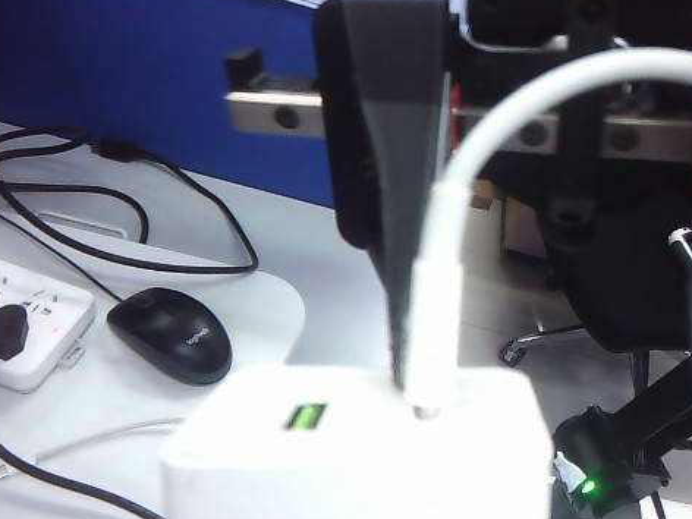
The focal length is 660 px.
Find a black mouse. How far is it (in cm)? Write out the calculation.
Pixel: (172, 333)
Edge pixels: (151, 363), (201, 304)
Size in the image = sqrt((201 - 151)**2 + (363 - 304)**2) = 77 px
Physical size ~ 6.0 cm
Distance from the camera = focal length * physical size / size in the image = 660 * 6.0 / 77 = 51.4 cm
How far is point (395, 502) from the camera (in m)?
0.074
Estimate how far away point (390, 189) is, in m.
0.117
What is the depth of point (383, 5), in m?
0.135
